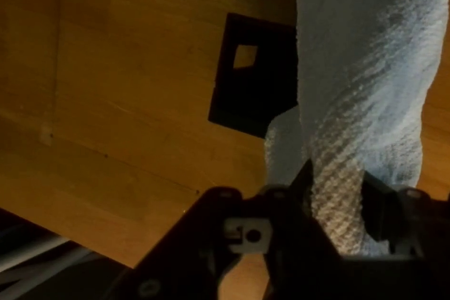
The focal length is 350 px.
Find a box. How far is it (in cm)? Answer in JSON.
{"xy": [231, 121], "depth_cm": 40.2}
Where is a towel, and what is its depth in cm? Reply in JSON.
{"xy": [367, 66], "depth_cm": 14.6}
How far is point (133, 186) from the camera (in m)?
0.46
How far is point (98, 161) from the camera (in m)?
0.47
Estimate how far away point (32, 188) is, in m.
0.52
